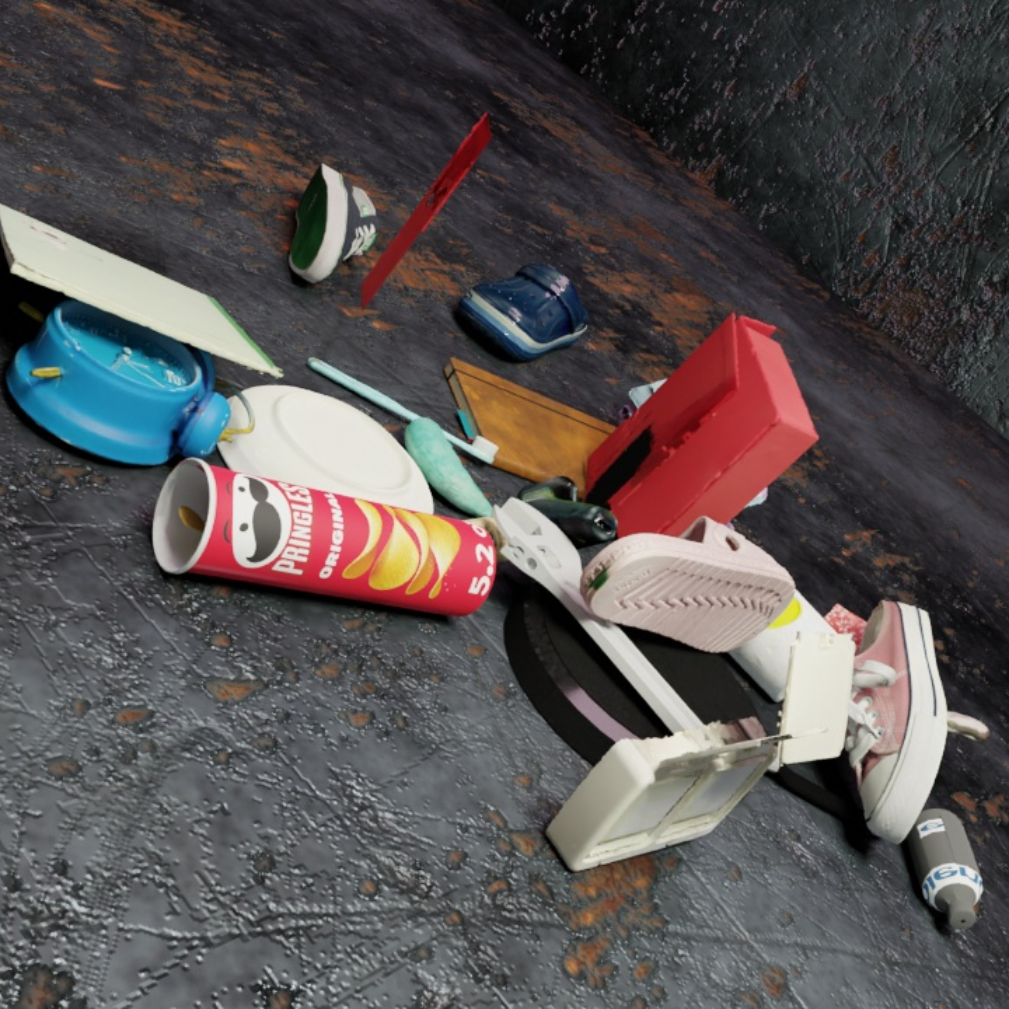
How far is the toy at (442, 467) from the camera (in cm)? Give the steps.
Edge pixels: (414, 419), (478, 517)
True size parallel to the image plane ≈ 9.7 cm
Size in the image = √((478 − 414)² + (517 − 419)²) = 117 px
Focal length ≈ 1290 px
Depth = focal length × true size ÷ size in the image = 1290 × 9.7 ÷ 117 = 106.9 cm
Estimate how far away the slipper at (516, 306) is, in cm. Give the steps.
Edge pixels: (472, 326), (573, 285)
True size parallel to the image plane ≈ 12.3 cm
Size in the image = √((573 − 472)² + (326 − 285)²) = 109 px
Depth = focal length × true size ÷ size in the image = 1290 × 12.3 ÷ 109 = 145.6 cm
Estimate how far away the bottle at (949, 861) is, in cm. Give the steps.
Edge pixels: (927, 809), (964, 929)
True size parallel to the image plane ≈ 9.8 cm
Size in the image = √((964 − 927)² + (929 − 809)²) = 126 px
Depth = focal length × true size ÷ size in the image = 1290 × 9.8 ÷ 126 = 100.3 cm
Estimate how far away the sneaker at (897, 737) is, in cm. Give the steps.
Edge pixels: (908, 603), (886, 841)
True size parallel to the image plane ≈ 19.3 cm
Size in the image = √((908 − 886)² + (841 − 603)²) = 239 px
Depth = focal length × true size ÷ size in the image = 1290 × 19.3 ÷ 239 = 104.2 cm
